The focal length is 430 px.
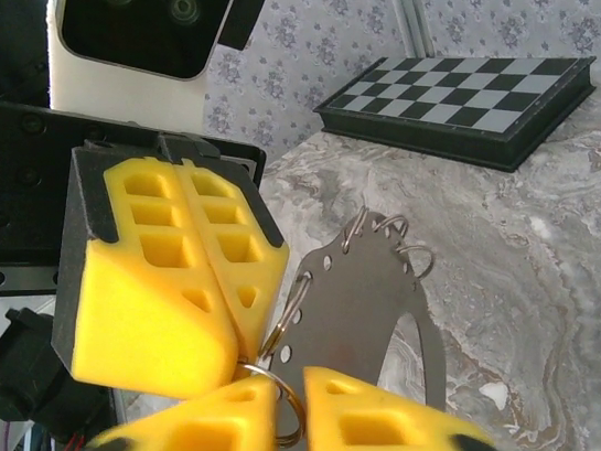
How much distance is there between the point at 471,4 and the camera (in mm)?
710

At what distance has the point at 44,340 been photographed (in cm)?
40.8

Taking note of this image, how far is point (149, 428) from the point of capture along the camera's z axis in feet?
0.220

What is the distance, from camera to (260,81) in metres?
0.745

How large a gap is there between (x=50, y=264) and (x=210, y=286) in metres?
0.079

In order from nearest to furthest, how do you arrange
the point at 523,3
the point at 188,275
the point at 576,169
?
the point at 188,275 → the point at 576,169 → the point at 523,3

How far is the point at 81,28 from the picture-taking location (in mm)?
118

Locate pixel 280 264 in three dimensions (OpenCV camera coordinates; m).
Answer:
(-0.005, 0.010, 0.110)

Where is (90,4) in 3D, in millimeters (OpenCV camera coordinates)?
(-57, -60, 115)

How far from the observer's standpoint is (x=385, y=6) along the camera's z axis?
79.8 centimetres

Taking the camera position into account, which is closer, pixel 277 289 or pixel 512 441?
pixel 277 289

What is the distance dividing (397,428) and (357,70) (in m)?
0.827

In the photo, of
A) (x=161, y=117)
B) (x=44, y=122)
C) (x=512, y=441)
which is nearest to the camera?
(x=44, y=122)

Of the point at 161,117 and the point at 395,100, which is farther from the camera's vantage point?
the point at 395,100

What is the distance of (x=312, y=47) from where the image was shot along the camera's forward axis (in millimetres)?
765

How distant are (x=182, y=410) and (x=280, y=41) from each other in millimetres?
747

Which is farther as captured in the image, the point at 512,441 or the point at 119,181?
the point at 512,441

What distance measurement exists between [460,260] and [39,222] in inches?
15.25

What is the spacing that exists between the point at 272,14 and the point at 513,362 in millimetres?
626

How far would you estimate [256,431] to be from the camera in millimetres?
67

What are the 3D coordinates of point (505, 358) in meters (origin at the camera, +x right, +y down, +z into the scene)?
(0.162, 0.105, 0.342)

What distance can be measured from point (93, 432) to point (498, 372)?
0.406 metres

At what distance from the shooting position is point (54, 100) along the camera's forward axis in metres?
0.128
